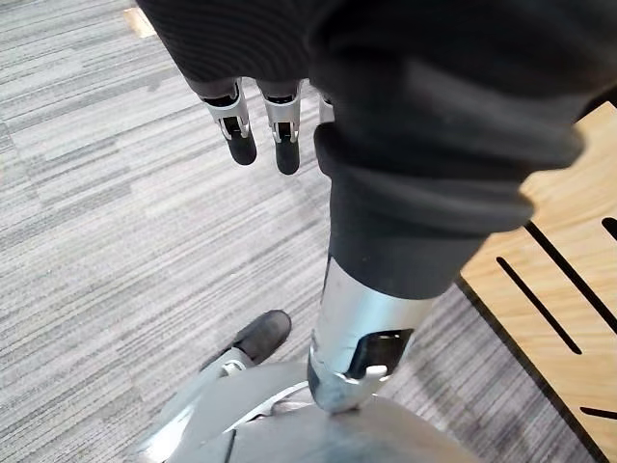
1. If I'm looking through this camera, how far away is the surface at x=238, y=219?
59.0 cm
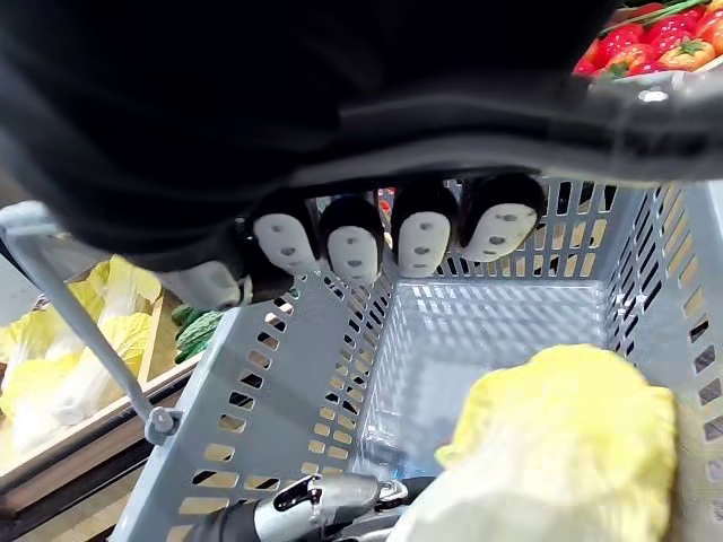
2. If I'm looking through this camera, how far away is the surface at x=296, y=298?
27.0 cm
